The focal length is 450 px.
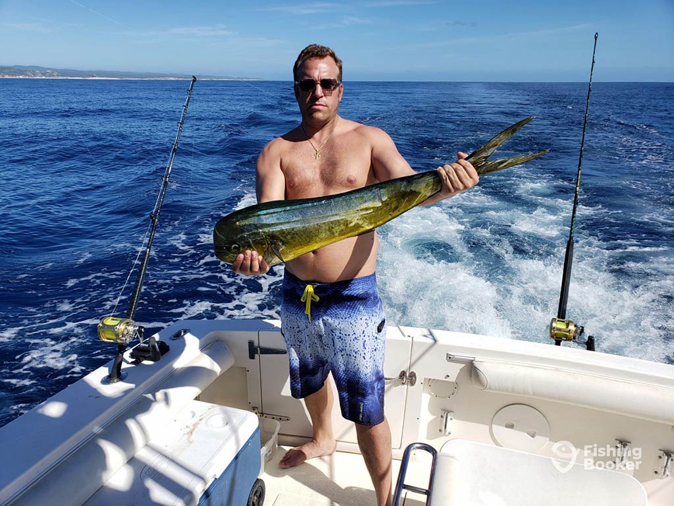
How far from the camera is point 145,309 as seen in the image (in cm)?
591

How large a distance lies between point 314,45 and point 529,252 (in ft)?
20.3

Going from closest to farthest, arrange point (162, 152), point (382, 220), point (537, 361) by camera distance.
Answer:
1. point (382, 220)
2. point (537, 361)
3. point (162, 152)

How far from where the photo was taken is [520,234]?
7.92 m

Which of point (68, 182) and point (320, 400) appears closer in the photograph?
point (320, 400)

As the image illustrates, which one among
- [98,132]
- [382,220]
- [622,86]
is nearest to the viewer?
[382,220]

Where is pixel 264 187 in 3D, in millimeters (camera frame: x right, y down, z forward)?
(-340, -306, 2121)

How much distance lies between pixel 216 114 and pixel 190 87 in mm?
22456

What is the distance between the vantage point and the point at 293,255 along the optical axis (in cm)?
183

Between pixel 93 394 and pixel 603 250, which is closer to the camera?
pixel 93 394

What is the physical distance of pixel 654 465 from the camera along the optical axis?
88.4 inches

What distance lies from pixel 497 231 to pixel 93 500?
7.52 metres

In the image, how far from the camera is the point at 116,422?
6.08 ft

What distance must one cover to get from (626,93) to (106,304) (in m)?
53.3

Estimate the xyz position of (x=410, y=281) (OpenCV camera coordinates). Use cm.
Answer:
(107, 42, 660)

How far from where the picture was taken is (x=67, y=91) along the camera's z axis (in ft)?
166

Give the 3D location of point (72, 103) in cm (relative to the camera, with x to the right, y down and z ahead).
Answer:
(-1968, -1112, 3369)

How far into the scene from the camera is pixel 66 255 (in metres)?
7.68

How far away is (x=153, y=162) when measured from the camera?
13836mm

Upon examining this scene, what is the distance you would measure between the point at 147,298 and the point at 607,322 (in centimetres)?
597

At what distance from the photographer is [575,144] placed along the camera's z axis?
14.7 m

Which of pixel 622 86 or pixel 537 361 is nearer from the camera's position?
pixel 537 361

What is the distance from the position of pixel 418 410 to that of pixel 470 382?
0.37m
